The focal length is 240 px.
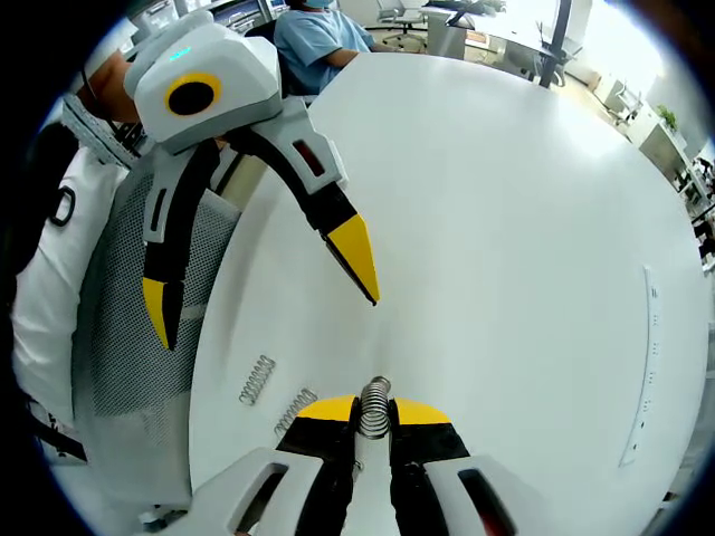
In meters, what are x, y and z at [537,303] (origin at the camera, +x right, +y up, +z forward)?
(0.162, -0.016, 0.184)

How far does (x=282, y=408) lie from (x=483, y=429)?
0.181 metres

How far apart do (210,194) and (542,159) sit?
432 millimetres

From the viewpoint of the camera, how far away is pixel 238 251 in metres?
0.235

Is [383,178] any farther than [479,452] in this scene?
Yes

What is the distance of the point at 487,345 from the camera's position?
0.596ft

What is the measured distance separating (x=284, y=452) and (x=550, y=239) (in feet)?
0.927

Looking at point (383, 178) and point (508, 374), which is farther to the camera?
point (383, 178)

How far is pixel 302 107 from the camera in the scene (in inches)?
4.03

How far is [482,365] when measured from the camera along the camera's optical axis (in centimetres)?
17.8

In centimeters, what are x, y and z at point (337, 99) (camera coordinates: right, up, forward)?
(-4.8, 30.1, 29.4)

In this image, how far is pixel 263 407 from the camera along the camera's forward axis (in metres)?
0.189

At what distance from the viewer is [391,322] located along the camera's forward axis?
19.7 centimetres

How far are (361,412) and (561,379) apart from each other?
20.5 centimetres

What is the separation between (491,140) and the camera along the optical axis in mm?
240

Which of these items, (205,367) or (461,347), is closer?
(461,347)

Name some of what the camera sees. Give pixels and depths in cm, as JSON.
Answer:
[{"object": "spring", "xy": [374, 395], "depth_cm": 11.1}, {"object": "table", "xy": [469, 201], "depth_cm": 21.8}]

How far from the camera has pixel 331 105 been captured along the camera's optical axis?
290 millimetres
